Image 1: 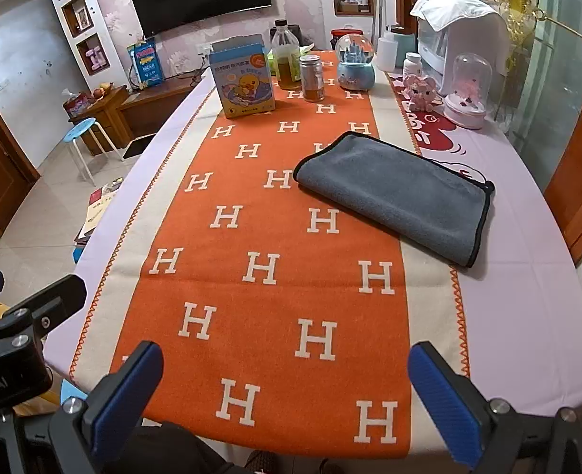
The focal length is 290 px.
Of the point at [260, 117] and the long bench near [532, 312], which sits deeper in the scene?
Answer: The point at [260, 117].
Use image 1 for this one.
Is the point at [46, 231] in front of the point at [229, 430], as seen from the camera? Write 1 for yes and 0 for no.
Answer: 0
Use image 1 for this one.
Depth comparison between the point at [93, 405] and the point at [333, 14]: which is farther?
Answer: The point at [333, 14].
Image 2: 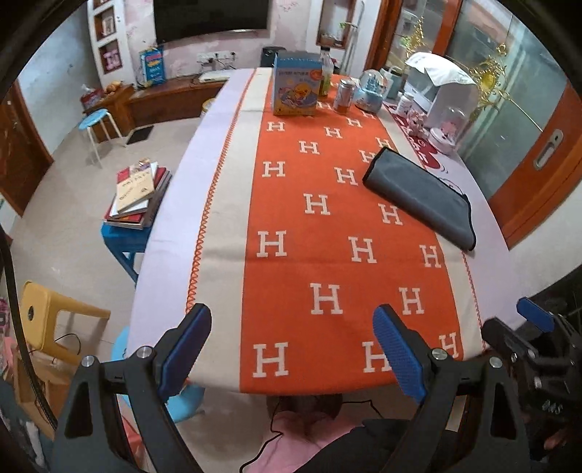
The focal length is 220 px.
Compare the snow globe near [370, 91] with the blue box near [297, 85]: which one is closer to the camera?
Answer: The blue box.
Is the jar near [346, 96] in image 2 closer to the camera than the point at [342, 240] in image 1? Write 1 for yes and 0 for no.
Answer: 0
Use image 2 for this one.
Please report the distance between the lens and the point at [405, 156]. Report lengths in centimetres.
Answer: 52.0 centimeters.
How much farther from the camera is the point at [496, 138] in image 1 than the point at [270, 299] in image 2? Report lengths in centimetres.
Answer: 21.8 centimeters.
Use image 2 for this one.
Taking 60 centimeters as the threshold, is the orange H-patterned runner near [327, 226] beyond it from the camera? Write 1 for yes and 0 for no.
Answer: 0
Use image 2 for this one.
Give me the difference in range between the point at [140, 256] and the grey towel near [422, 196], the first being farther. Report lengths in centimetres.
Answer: 60.2 centimeters.
